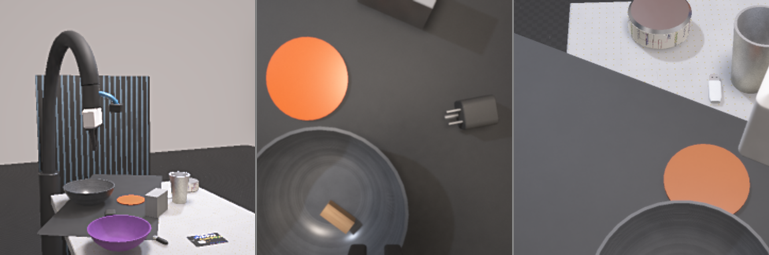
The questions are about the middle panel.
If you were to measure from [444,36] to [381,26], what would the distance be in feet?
0.233

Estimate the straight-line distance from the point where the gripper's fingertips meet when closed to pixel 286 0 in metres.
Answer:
0.283

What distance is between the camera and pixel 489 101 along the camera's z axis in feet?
0.878

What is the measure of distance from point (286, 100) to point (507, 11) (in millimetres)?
265

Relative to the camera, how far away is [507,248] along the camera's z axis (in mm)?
311

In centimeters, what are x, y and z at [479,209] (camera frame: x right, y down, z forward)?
(11.0, 9.5, 30.8)

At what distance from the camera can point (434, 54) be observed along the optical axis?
295 millimetres

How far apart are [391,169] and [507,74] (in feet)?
0.561

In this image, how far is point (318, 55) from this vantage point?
0.951ft

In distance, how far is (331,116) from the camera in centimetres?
29.9

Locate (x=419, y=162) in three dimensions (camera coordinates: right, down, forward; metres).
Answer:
(0.040, 0.040, 0.303)

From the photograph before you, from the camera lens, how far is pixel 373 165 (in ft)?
0.924

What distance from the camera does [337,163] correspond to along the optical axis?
298mm

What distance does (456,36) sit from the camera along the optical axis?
0.294 metres

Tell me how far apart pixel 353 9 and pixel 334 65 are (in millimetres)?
66

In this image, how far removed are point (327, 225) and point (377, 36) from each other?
22.6 centimetres

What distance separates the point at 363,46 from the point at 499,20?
0.152 m

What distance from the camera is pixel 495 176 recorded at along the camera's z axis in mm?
305

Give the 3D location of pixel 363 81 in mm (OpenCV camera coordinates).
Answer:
(-24, -52, 296)
